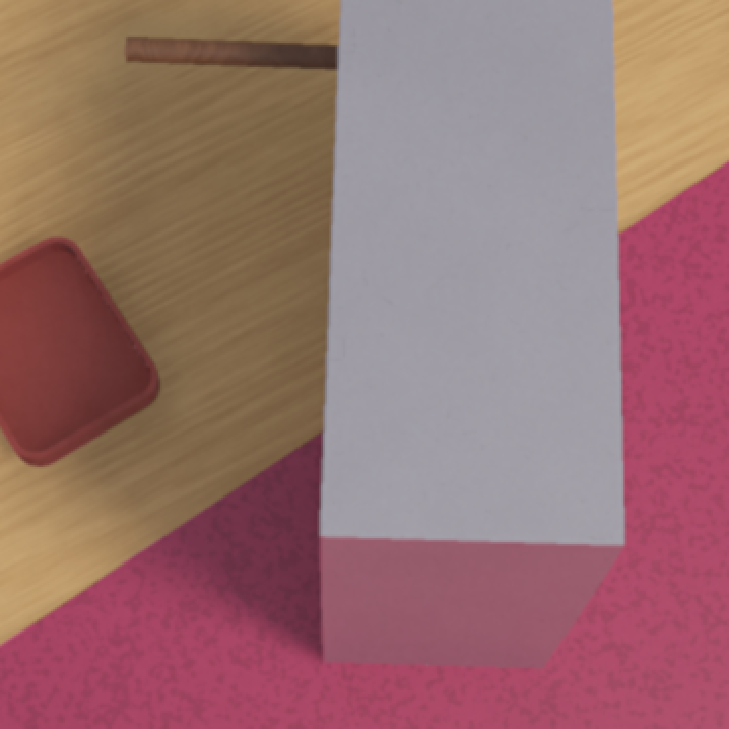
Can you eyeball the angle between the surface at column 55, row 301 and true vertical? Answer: 90°
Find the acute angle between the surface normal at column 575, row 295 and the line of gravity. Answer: 0°
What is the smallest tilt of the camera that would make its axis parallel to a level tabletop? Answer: 70°
